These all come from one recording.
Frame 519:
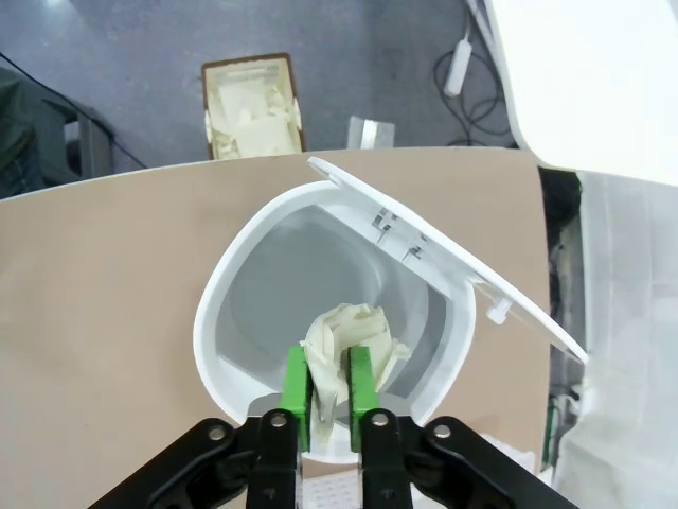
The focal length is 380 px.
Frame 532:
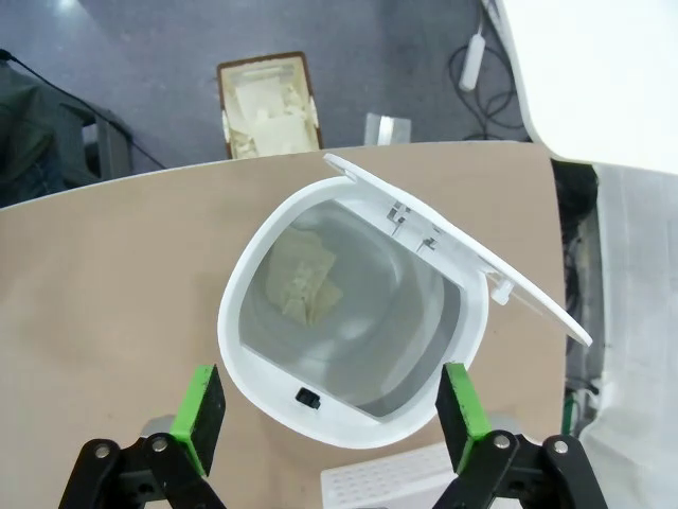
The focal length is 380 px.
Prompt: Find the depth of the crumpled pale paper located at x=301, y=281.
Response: about 30.1 cm

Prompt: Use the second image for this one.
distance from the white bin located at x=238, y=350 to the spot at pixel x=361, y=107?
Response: about 116.9 cm

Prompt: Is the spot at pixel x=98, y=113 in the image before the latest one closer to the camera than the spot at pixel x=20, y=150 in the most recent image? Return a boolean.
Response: false

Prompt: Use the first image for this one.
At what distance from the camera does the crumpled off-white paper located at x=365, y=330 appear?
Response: about 14.0 cm

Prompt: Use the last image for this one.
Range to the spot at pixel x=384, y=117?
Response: about 121.3 cm

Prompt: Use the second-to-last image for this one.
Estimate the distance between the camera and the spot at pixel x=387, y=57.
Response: about 123.2 cm

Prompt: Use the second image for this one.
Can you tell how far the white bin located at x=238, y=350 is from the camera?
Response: about 18.1 cm

